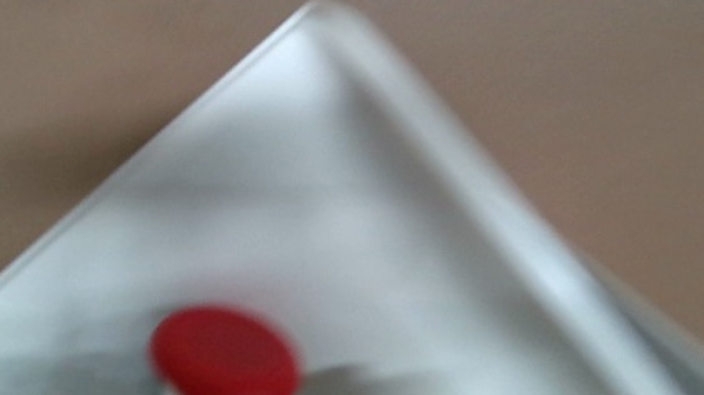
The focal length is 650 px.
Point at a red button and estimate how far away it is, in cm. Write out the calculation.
Pixel: (226, 367)
Endpoints: (152, 362), (299, 362)
Apparent size = 299 - 152 = 147 px
Physical size ≈ 4.8 cm
Distance from the camera = focal length × physical size / apparent size = 650 × 4.8 / 147 = 21.2 cm
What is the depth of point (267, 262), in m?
0.262
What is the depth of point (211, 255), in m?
0.257
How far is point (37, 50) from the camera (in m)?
0.302
